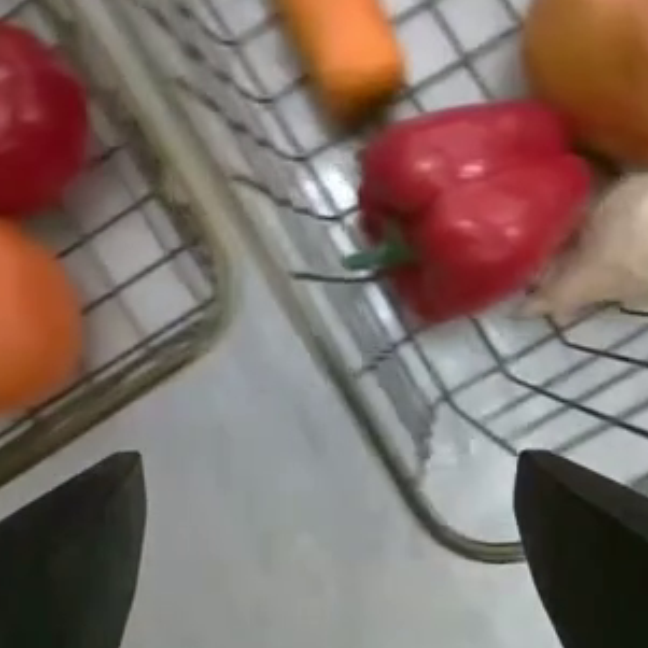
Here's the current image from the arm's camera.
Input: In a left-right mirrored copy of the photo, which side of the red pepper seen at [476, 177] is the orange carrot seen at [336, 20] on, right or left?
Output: Right.
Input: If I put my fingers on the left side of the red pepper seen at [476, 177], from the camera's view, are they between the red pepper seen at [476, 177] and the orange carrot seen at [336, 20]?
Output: Yes.
